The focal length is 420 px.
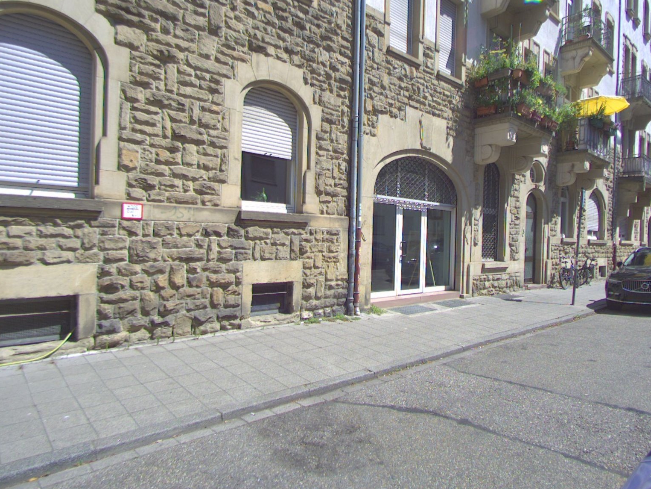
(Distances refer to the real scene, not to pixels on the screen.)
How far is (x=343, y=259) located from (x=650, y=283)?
759cm

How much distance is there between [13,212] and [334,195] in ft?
15.8

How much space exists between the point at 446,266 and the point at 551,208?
5754 millimetres

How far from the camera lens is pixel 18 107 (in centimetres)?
484

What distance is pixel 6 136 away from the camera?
4762 millimetres

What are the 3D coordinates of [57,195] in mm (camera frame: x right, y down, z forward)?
(-3048, -534, 4831)

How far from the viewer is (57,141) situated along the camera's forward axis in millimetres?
5087

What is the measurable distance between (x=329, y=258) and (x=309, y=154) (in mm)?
1833

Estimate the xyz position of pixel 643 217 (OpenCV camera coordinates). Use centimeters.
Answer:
(1685, -138, 2229)

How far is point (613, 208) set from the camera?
61.9 ft

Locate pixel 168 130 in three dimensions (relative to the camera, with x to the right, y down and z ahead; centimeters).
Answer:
(-213, -149, 574)

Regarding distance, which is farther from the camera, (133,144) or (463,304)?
(463,304)

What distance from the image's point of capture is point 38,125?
497 cm

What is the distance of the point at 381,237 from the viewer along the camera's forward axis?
13371 mm

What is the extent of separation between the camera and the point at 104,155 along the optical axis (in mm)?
5242

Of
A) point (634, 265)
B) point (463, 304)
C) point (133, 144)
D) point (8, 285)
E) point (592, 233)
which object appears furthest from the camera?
point (592, 233)

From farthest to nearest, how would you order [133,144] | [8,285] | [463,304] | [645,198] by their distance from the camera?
[645,198]
[463,304]
[133,144]
[8,285]

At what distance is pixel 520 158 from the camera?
1221 centimetres

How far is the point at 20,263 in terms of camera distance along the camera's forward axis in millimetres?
4701

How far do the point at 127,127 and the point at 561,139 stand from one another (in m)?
14.4

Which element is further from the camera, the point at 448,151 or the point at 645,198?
the point at 645,198

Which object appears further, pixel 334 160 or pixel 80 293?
pixel 334 160

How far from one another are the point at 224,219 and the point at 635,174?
2044cm
